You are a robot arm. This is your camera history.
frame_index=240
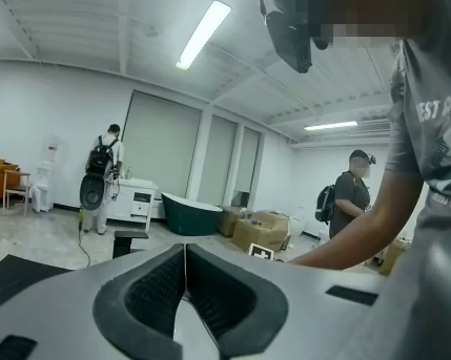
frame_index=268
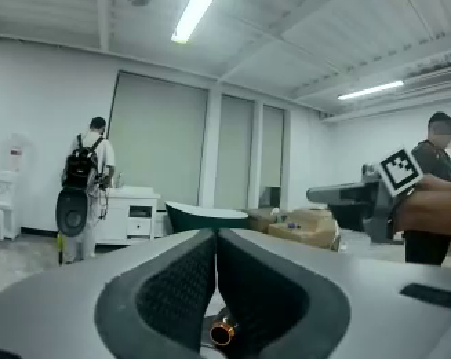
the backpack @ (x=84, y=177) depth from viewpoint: 5.9 ft.
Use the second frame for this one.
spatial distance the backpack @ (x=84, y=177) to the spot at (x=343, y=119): 16.5 ft.
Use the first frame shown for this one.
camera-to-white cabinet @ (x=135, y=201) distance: 7.5 ft.
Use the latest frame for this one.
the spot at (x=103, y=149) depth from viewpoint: 6.6 ft.
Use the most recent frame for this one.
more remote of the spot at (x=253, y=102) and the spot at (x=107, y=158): The spot at (x=253, y=102).
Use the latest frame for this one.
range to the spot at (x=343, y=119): 14.2 ft.
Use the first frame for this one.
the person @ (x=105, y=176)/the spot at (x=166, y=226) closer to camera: The person @ (x=105, y=176).
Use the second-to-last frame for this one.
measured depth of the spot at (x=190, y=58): 5.4 ft.
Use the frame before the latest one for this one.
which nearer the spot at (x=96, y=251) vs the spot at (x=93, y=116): The spot at (x=96, y=251).
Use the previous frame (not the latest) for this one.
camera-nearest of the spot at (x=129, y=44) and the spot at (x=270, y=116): The spot at (x=129, y=44).
